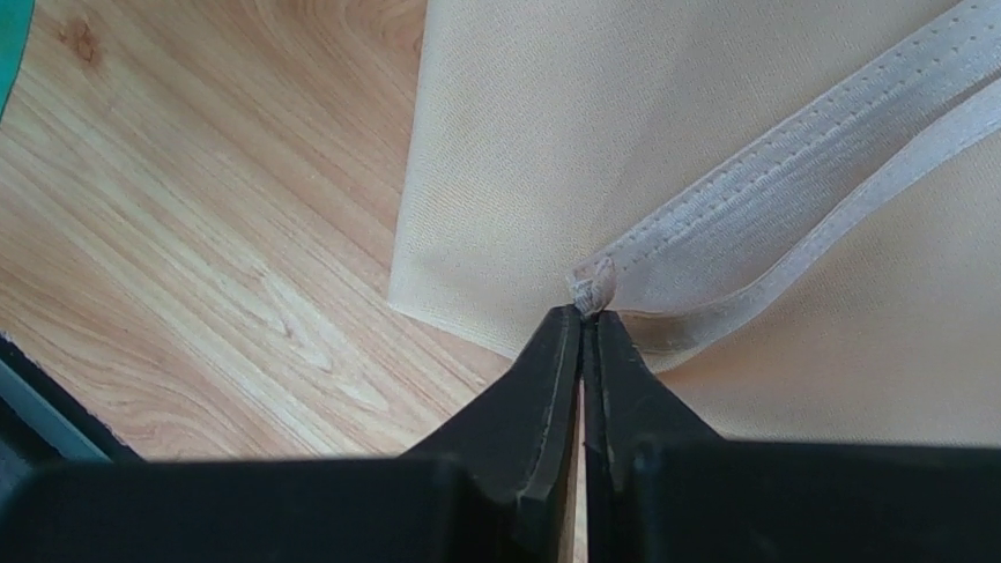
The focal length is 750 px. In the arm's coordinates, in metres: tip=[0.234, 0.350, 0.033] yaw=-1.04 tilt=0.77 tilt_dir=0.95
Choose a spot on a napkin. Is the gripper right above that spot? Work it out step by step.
Napkin: pixel (925, 402)
Spot straight below the gripper: (607, 307)
Gap right in the picture ≈ 0.066 m
Gap up in the picture ≈ -0.013 m
Picture right, in the arm's axes = (cos(yaw), sin(yaw)) = (cos(-1.04), sin(-1.04)) = (0.506, -0.862)
Picture up, in the arm's axes = (-sin(yaw), cos(yaw)) = (0.862, 0.506)
Move = gap right × picture right + gap up × picture up = 0.066 × (0.506, -0.862) + (-0.013) × (0.862, 0.506) = (0.022, -0.063) m
New position = tip + move = (0.234, 0.350) + (0.022, -0.063) = (0.256, 0.287) m
Length of the move = √(0.022² + (-0.063)²) = 0.067 m
Lined up (within 0.02 m)? 0.067 ≥ 0.02, so no
